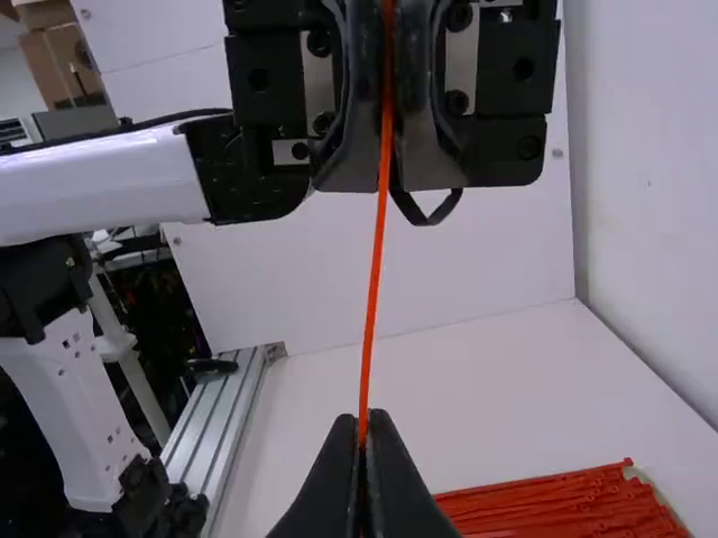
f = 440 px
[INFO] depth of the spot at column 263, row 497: 62 centimeters.
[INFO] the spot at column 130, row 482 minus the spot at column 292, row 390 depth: -40 centimeters.
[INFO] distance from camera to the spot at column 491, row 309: 91 centimeters.
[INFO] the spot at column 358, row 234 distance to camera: 84 centimeters.
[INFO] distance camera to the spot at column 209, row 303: 89 centimeters.
